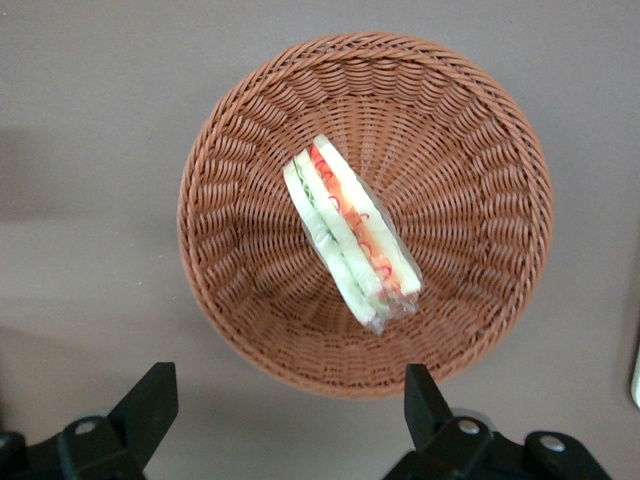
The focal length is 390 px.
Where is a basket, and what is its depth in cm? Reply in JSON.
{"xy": [481, 150], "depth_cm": 31.3}
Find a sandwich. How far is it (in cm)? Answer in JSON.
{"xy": [350, 235], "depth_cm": 25.7}
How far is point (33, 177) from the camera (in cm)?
36.0
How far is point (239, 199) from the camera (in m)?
0.345
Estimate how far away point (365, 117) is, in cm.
32.3
